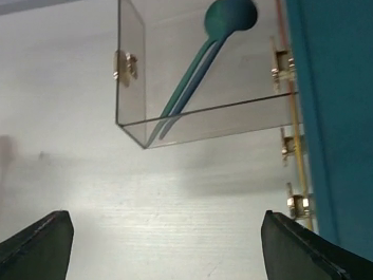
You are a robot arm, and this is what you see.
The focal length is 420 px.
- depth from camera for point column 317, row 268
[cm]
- 9 centimetres.
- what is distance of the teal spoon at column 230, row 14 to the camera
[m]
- 0.43 metres.
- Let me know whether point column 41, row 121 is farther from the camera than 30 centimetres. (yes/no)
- Yes.
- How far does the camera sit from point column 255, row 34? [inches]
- 21 inches.
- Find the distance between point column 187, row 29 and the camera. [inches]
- 23 inches.
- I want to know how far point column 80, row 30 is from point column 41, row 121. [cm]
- 15 centimetres.
